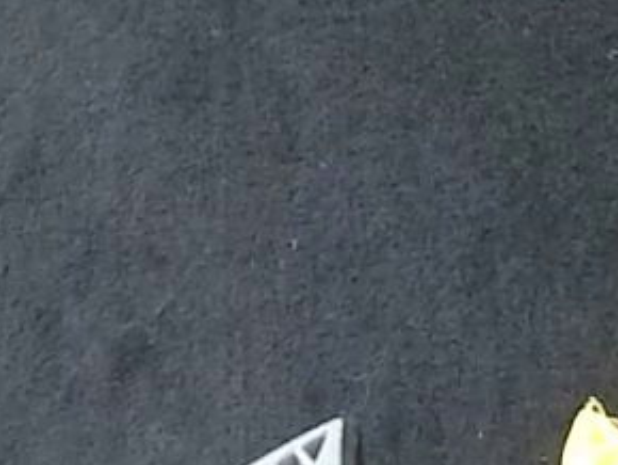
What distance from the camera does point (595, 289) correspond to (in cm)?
17.5

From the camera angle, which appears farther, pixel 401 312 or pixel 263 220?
pixel 263 220

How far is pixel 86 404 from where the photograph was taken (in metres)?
0.21

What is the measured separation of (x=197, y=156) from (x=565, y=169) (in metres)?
0.08

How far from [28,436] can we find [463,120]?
0.11m

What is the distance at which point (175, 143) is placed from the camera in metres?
0.23

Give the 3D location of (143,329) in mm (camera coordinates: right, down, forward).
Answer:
(-35, 21, 209)

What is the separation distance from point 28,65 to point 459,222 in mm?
124

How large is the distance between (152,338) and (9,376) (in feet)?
0.11

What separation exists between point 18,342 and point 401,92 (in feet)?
0.33

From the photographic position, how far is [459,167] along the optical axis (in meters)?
0.20

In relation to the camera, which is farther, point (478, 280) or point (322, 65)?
point (322, 65)

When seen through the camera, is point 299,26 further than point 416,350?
Yes

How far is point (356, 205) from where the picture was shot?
0.660 ft

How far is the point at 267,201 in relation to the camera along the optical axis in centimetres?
21.0

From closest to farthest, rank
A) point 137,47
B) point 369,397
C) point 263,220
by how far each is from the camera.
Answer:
point 369,397 < point 263,220 < point 137,47

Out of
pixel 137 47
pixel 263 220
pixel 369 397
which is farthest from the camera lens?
pixel 137 47

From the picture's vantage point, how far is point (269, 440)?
0.19 metres

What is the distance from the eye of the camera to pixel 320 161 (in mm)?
209

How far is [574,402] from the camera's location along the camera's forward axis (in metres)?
0.17

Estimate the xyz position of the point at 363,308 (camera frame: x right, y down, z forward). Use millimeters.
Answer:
(11, 15, 191)

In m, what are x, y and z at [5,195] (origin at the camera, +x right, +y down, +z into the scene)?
(-0.071, -0.009, 0.238)

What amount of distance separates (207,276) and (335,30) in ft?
0.21
